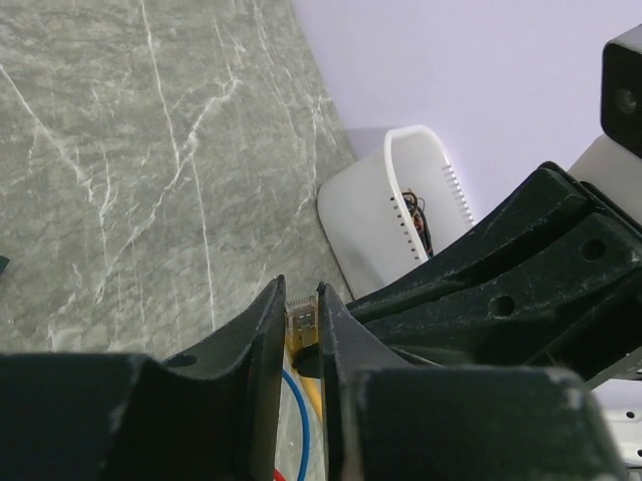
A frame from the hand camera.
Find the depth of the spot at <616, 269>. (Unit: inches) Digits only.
4.6
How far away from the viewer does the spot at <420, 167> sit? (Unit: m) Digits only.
0.699
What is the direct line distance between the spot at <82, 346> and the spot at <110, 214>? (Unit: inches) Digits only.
4.6
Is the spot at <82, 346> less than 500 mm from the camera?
yep
